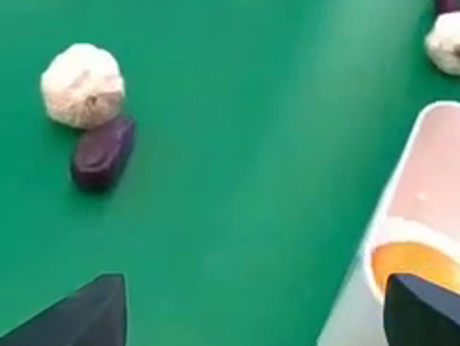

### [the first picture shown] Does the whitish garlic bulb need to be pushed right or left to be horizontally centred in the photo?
Right

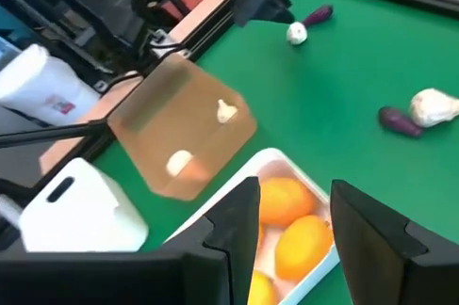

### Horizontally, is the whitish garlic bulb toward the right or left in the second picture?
Right

